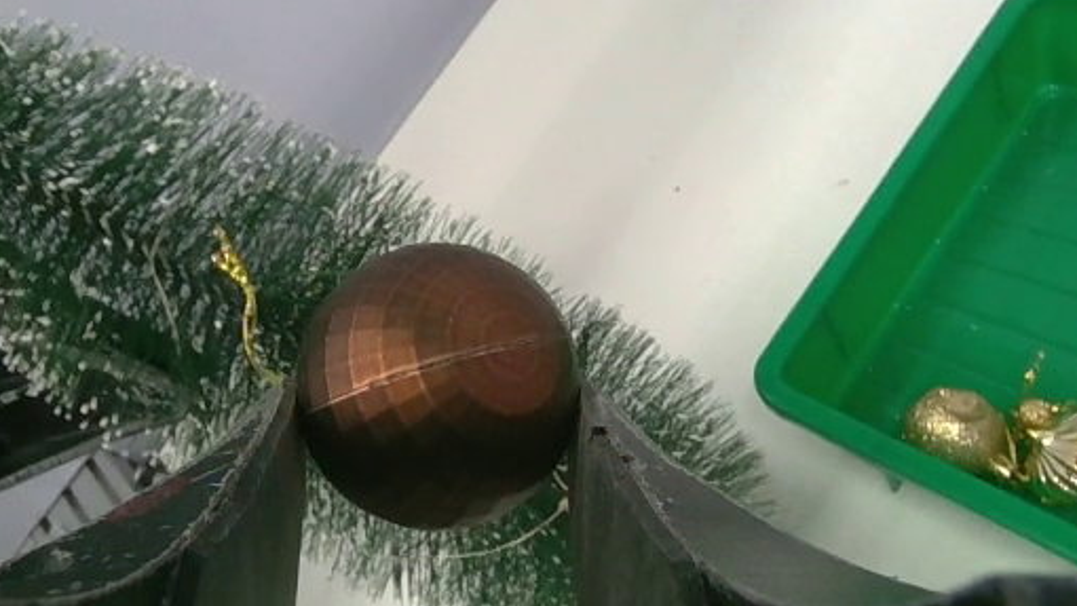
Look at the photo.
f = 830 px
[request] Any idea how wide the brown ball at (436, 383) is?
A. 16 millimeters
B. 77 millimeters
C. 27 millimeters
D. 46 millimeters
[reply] D.
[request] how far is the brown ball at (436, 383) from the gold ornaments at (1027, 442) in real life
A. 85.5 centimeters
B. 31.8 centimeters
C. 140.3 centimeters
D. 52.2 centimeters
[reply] B.
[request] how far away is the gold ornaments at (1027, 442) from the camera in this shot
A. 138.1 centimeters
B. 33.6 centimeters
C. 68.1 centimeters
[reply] B.
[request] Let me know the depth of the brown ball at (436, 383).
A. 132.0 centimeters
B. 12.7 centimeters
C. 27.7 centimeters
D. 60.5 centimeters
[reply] B.
